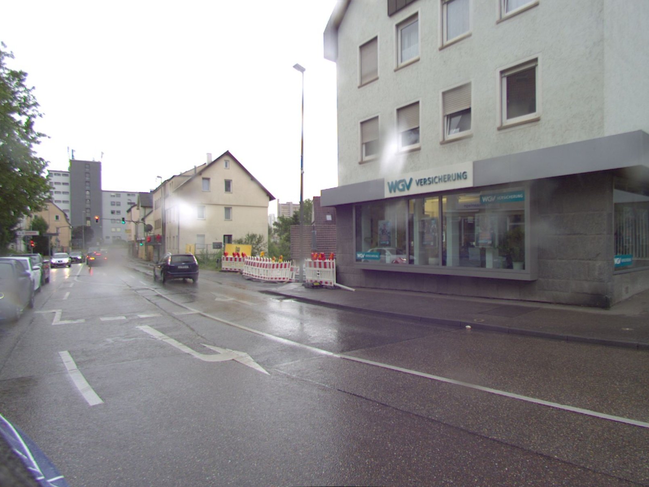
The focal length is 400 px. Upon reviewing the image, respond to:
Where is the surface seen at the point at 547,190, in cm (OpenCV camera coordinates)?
(534, -124, 944)

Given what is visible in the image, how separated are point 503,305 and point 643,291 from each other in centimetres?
342

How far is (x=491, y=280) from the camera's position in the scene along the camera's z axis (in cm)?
1069

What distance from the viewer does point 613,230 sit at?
8583mm

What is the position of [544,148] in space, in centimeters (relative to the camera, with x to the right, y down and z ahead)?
(500, -209, 894)

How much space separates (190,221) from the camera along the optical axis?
41.8m

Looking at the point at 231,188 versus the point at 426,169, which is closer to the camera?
the point at 426,169

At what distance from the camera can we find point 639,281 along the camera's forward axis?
378 inches

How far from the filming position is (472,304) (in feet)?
33.5

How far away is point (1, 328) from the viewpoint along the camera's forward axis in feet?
29.2

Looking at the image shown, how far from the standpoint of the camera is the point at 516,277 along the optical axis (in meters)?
9.73

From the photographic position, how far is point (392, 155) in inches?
539

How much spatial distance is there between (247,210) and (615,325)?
40353 mm

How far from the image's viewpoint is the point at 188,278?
19.9m

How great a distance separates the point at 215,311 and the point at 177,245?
25.5ft

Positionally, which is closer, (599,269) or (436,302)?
(599,269)

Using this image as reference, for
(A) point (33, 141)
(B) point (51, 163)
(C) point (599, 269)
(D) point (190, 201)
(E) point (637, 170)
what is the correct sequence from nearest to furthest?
(E) point (637, 170), (C) point (599, 269), (B) point (51, 163), (A) point (33, 141), (D) point (190, 201)

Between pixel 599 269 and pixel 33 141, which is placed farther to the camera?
pixel 33 141

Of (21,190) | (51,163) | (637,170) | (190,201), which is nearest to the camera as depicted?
(637,170)

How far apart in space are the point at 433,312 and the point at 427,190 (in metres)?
3.72

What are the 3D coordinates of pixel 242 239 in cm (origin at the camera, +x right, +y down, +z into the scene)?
(-888, -46, 4440)

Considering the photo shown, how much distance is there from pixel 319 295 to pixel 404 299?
3198mm

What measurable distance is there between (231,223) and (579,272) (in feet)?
126
